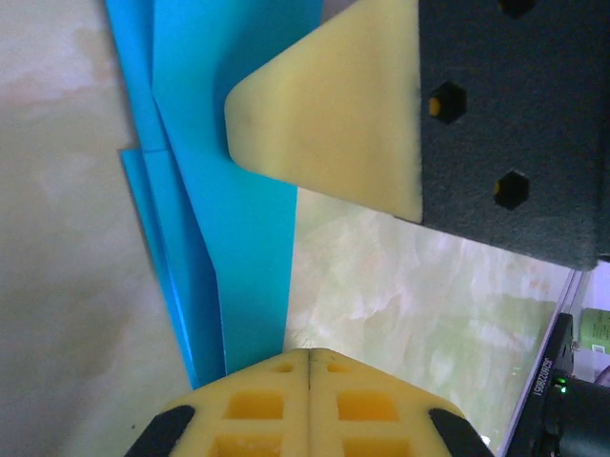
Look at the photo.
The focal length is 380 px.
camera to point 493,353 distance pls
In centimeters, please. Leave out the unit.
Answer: 22.3
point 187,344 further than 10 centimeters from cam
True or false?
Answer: False.
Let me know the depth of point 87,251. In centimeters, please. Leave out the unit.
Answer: 6.2
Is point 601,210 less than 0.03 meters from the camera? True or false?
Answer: False.
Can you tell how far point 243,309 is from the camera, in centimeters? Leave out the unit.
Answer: 8.3
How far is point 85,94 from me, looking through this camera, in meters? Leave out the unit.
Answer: 0.060
